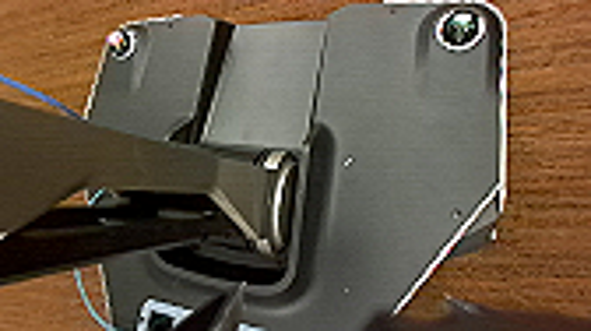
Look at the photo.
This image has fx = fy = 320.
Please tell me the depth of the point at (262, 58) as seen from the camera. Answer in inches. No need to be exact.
21 inches.
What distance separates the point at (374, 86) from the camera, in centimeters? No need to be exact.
43 centimeters.
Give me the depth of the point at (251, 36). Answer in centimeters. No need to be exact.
55 centimeters.
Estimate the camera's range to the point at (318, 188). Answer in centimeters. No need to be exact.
42 centimeters.
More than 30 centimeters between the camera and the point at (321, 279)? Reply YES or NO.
YES.
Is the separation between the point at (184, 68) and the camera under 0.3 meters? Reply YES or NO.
NO.
